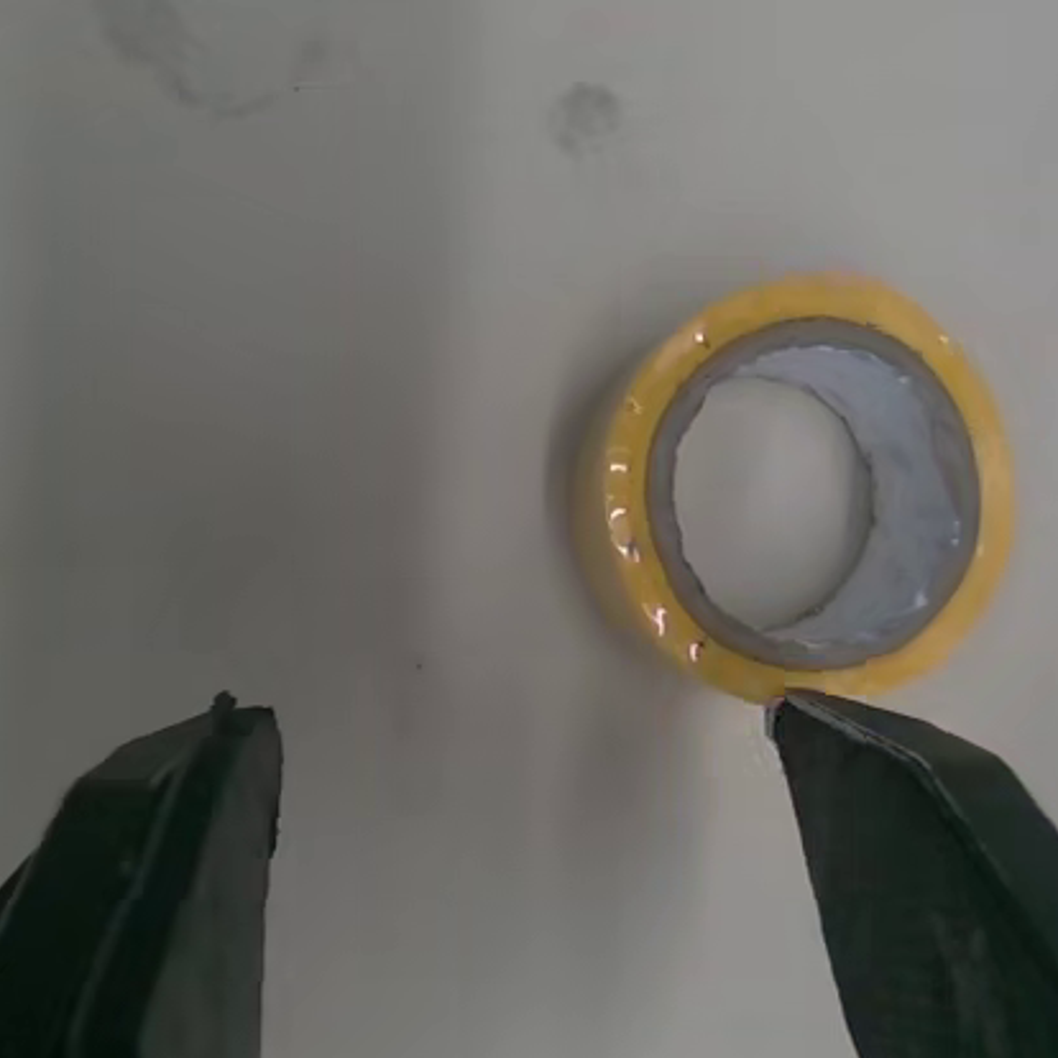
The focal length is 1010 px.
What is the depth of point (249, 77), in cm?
10.8
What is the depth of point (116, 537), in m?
0.108
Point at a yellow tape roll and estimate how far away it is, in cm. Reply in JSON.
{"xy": [624, 548], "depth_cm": 10.0}
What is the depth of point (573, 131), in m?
0.112
